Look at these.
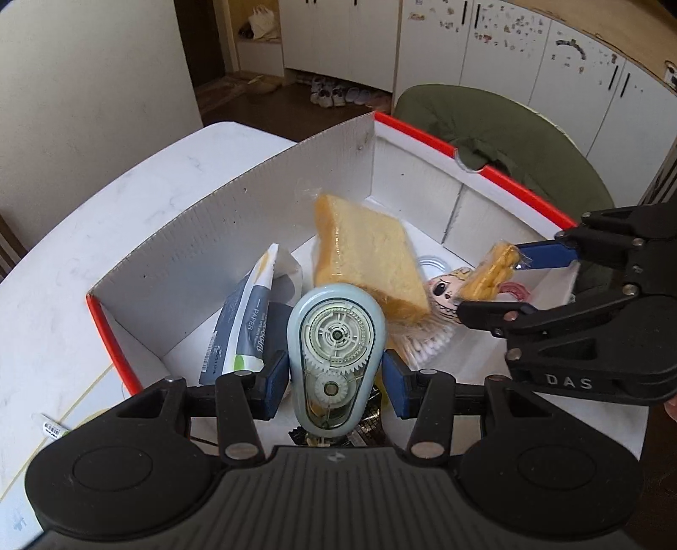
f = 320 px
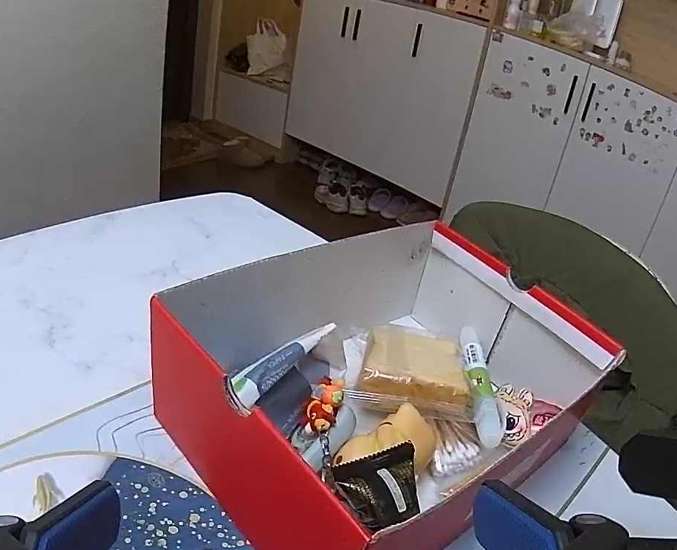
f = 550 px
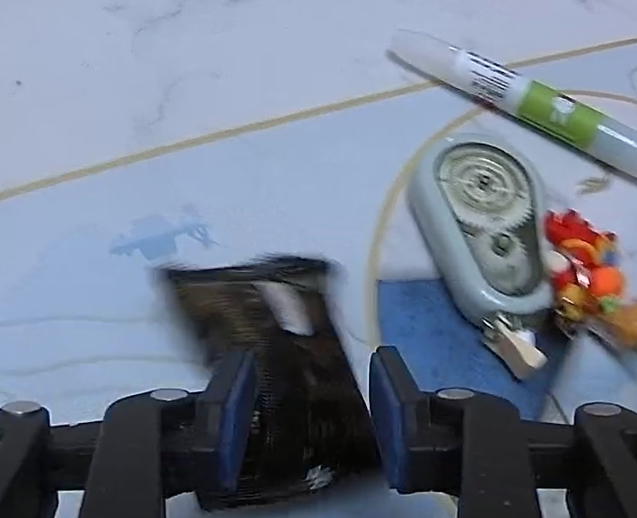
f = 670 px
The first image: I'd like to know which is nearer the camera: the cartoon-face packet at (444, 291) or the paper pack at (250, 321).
the paper pack
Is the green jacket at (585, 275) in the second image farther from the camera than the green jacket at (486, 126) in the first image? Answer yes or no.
yes
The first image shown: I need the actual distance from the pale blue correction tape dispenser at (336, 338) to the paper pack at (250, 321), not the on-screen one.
6.8 centimeters
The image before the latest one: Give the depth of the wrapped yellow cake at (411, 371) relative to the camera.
39.3 centimeters
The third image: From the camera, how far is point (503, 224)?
23.3 centimeters
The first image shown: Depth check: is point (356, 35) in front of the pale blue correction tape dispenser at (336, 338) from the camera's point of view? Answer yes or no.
no
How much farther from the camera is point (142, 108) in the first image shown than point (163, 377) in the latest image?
65.6 centimeters
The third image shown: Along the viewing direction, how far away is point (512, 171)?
24.7 centimeters
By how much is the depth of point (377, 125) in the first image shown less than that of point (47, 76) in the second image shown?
81.9 centimeters
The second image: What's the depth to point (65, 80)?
112.1 centimeters
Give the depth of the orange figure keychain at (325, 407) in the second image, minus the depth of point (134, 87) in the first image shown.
-42.0 centimeters
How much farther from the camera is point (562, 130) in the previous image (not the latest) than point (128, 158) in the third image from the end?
88.9 centimeters
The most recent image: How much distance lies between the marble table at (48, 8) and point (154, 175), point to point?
12.9 centimeters
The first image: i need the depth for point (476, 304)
16.9 centimeters
